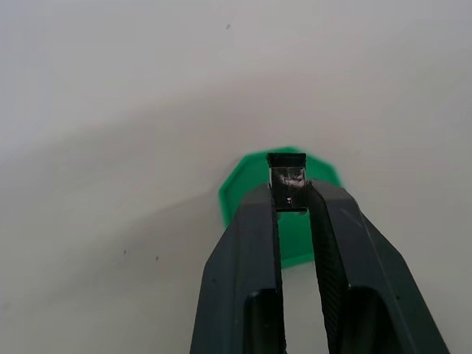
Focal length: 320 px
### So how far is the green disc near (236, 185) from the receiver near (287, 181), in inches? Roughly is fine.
~1 inch

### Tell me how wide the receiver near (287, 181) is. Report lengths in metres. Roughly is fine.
0.01 metres or so.

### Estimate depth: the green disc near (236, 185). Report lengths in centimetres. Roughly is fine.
Estimated at 12 centimetres.

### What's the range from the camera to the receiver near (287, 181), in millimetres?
Maybe 99 millimetres.

